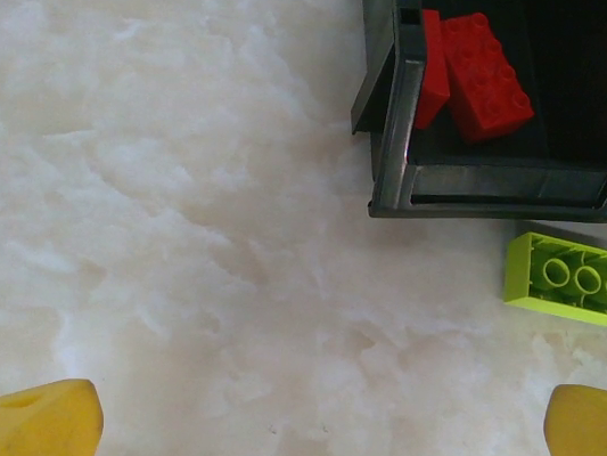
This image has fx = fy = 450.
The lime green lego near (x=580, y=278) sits 206 mm from the camera.
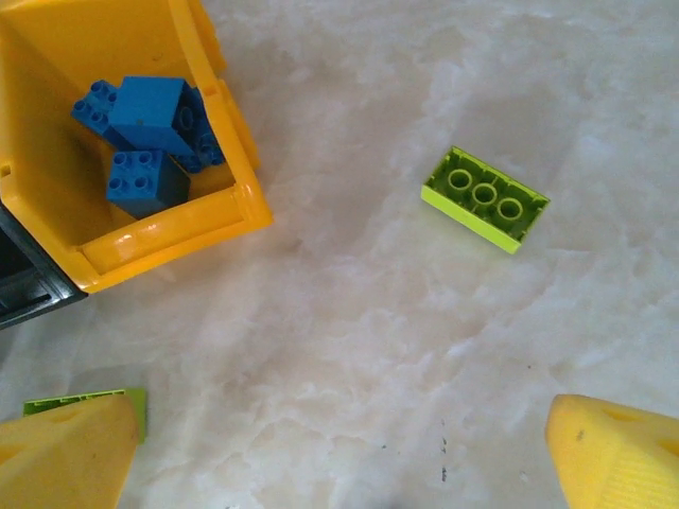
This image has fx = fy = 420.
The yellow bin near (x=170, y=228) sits 235 mm from the camera.
